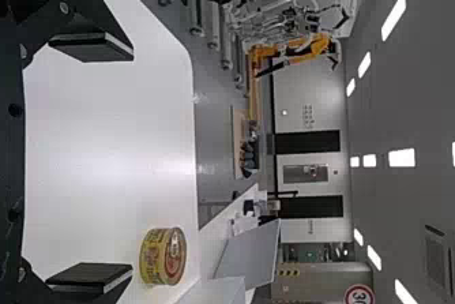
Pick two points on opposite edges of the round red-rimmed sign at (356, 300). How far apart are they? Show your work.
Real size: about 42.8 cm
Edge pixels: (345, 300), (373, 300)
Size in the image = 373 - 345 = 28 px
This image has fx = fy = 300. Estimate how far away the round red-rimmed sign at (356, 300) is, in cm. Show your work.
Depth = focal length * real size / size in the image = 300 * 42.8 / 28 = 458.6 cm
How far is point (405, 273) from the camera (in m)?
5.070
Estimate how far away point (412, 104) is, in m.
4.638
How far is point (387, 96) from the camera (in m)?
5.938
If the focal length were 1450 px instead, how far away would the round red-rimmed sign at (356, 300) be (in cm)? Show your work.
Depth = focal length * real size / size in the image = 1450 * 42.8 / 28 = 2216.4 cm
